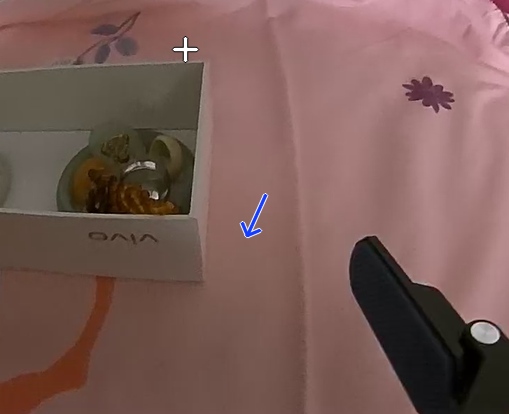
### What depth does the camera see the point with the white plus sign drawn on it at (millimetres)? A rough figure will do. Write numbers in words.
two hundred eighty-one millimetres

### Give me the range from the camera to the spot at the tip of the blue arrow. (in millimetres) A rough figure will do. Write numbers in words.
one hundred ninety-four millimetres

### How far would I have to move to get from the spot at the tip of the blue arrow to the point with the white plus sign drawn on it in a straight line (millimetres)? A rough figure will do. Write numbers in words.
one hundred fifty-six millimetres

